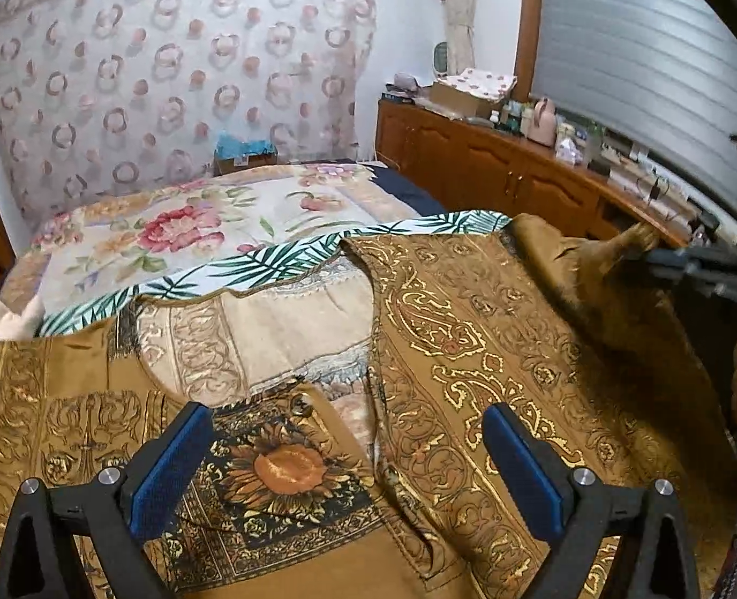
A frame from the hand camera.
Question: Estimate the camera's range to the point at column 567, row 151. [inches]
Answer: approximately 42.3 inches

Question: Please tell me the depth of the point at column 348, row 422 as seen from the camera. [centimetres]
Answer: approximately 16.4 centimetres

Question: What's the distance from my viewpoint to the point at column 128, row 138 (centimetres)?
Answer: approximately 121.9 centimetres

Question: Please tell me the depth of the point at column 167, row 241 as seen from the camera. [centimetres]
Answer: approximately 75.9 centimetres

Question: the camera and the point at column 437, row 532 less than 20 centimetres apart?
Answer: yes

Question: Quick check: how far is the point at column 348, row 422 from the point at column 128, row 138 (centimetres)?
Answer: approximately 184.3 centimetres

